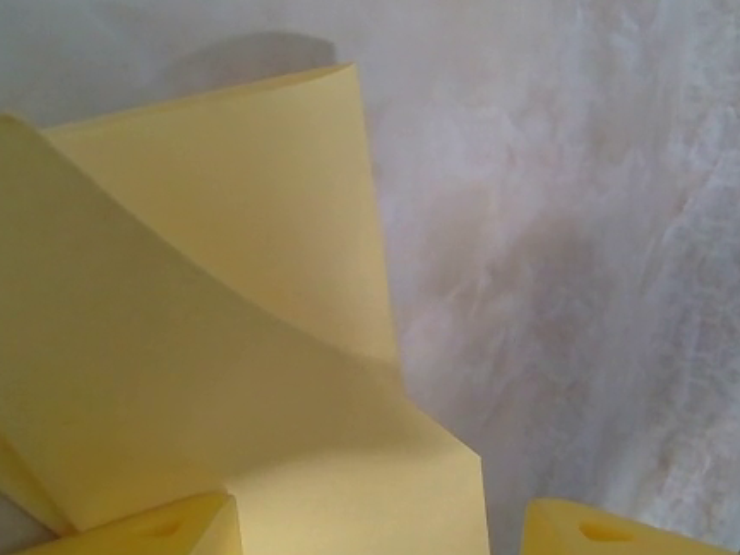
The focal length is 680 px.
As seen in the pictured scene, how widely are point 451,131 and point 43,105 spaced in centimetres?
7.7

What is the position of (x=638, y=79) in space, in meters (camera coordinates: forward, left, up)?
(0.197, -0.079, 0.058)

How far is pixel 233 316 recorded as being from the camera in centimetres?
8.6

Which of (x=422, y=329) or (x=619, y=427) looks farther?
(x=619, y=427)

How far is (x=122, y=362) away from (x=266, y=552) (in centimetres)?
3.9

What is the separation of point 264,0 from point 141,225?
3.6 centimetres

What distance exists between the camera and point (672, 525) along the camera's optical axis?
316 millimetres

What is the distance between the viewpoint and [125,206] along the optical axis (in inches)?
2.98

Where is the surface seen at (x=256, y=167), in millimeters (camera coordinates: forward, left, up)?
(90, 15, 15)

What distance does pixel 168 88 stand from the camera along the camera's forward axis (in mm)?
83

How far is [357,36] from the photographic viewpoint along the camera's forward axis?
0.106 meters

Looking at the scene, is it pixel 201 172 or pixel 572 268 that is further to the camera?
pixel 572 268

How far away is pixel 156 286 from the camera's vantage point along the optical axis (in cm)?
7.9

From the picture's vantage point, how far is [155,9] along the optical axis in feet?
0.260

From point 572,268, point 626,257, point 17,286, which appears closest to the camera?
point 17,286

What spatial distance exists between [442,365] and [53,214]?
8.8 cm

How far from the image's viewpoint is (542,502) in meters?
0.088

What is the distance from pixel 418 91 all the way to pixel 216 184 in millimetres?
49

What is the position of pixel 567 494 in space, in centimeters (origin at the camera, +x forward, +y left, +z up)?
(20.6, -6.1, -6.7)

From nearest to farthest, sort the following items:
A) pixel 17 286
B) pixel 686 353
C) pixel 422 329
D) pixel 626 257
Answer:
pixel 17 286 < pixel 422 329 < pixel 626 257 < pixel 686 353

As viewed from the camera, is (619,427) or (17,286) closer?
(17,286)

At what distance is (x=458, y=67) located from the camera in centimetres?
12.7
